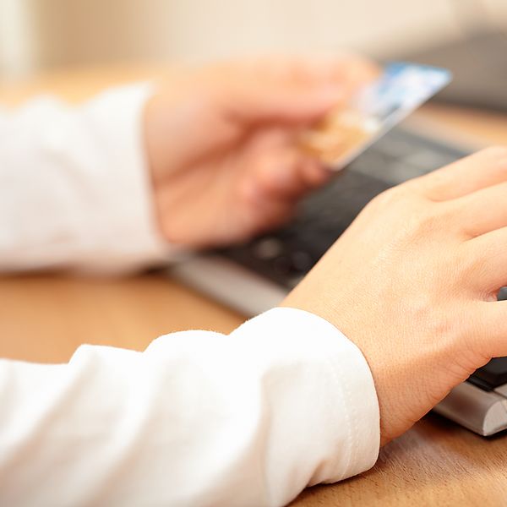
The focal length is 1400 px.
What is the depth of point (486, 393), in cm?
55.6
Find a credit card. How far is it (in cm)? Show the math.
Position in the image: (372, 113)
Endpoints: (309, 154), (438, 68)
Span in the image = sqrt((438 - 309)^2 + (154 - 68)^2) = 155 px
True span ≈ 8.2 cm
Depth = focal length * true span / span in the image = 1400 * 8.2 / 155 = 74.1 cm
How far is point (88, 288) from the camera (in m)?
0.738
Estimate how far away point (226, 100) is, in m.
0.803
